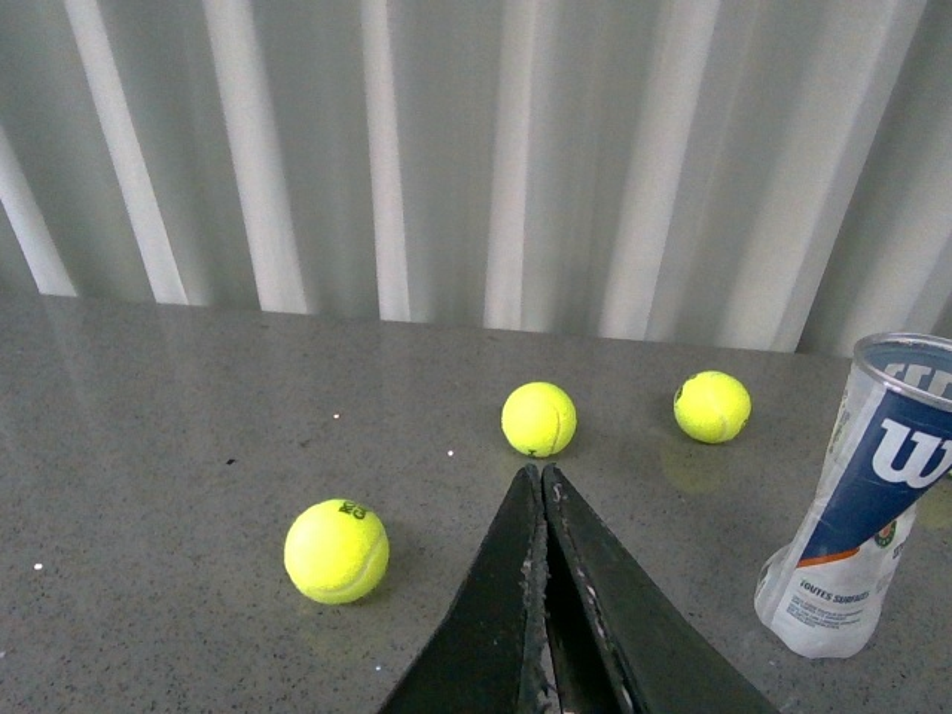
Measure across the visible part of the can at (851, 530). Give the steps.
Actual size ≈ 21.2 cm
Edge pixels: (800, 654), (932, 337)
Size in the image = √((932 − 800)² + (654 − 337)²) = 343 px
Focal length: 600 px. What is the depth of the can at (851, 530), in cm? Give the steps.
Distance = focal length × actual size ÷ size in the image = 600 × 21.2 ÷ 343 = 37.1 cm
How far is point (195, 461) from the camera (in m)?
0.51
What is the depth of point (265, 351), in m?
0.67
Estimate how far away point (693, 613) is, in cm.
40.5
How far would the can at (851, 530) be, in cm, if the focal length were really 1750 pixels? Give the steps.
Distance = focal length × actual size ÷ size in the image = 1750 × 21.2 ÷ 343 = 108.2 cm
